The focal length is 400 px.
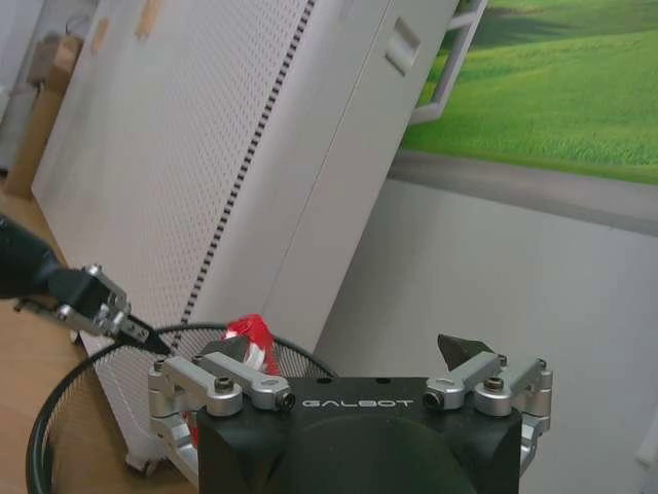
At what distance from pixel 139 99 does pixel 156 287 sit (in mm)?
734

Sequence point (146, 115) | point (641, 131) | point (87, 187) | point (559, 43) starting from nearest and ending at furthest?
point (641, 131) < point (559, 43) < point (146, 115) < point (87, 187)

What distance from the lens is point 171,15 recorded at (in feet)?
3.801

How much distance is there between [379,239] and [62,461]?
0.807 meters

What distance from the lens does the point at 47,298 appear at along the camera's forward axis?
11.01 inches

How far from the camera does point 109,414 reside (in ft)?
2.588

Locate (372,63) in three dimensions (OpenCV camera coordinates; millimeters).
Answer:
(82, -317, 675)

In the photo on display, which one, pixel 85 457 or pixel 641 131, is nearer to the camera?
pixel 85 457

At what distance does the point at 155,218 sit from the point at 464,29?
35.81 inches

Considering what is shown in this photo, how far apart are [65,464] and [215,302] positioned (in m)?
0.355

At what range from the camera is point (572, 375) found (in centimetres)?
70.4

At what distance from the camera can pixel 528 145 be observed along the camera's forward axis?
2.808ft

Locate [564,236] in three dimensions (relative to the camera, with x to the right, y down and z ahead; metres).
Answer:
(0.461, -0.029, 0.765)

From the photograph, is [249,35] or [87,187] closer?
[249,35]

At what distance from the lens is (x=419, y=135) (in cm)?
106.8

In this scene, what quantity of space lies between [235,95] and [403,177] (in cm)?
54.2

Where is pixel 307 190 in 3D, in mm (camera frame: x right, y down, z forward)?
(-27, -100, 670)

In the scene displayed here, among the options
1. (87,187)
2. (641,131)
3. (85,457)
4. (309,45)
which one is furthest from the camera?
(87,187)

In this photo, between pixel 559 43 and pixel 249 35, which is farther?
pixel 559 43

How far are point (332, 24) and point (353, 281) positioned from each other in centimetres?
66.5

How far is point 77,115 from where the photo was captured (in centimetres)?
178.2

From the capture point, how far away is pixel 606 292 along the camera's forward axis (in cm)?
69.8

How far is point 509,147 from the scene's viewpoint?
88.6 centimetres
